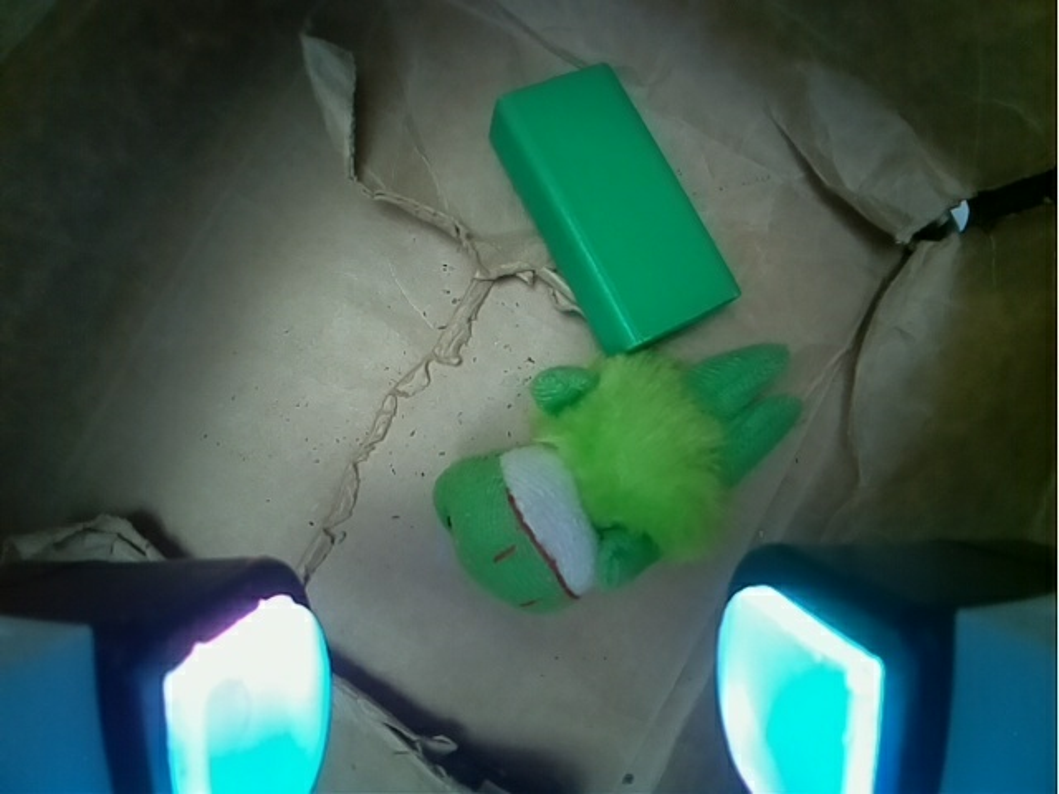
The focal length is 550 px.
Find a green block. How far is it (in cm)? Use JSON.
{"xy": [631, 243], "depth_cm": 11.0}
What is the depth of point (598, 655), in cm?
12.7
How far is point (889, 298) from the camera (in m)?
0.12
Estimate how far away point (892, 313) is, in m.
0.12
